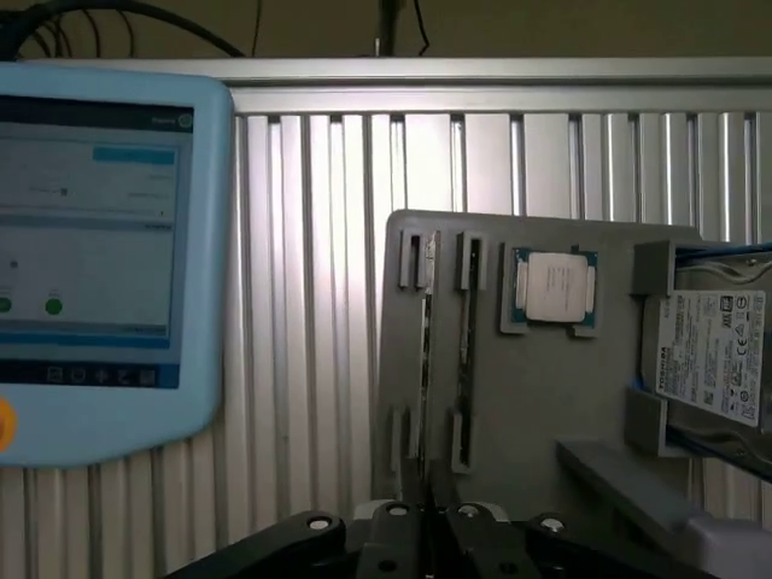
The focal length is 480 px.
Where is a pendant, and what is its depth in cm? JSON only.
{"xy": [97, 267], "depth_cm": 27.3}
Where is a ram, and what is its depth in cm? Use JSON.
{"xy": [425, 399], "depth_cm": 29.5}
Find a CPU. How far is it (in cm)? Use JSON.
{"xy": [553, 286], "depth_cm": 29.4}
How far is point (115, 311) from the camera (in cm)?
27.2
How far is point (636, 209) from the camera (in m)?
0.318
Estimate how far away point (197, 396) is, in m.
0.269
